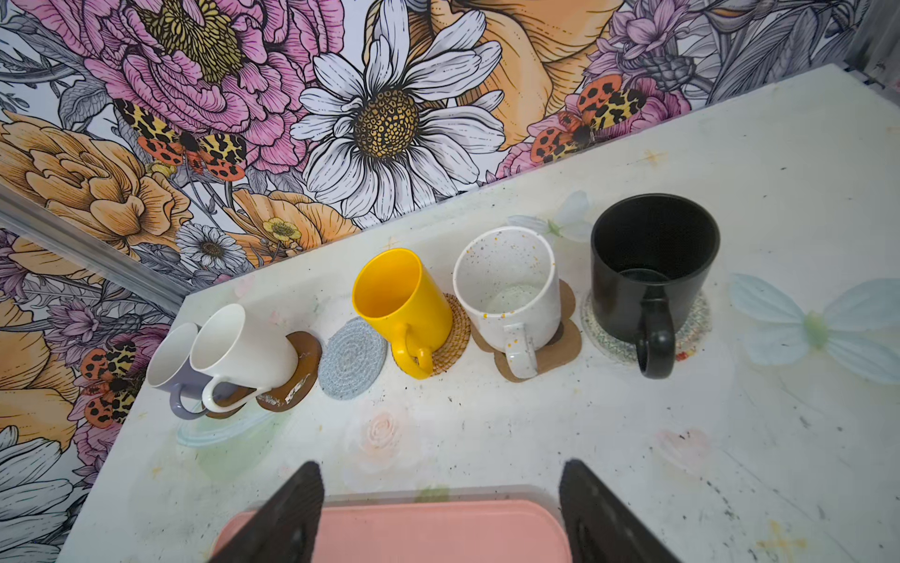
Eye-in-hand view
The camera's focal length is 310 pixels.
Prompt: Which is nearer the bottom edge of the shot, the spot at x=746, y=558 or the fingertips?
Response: the spot at x=746, y=558

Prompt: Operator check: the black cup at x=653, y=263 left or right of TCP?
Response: right

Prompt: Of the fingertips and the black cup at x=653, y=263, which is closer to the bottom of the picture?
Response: the fingertips

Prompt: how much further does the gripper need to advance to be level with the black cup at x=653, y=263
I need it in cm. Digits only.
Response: 21.0

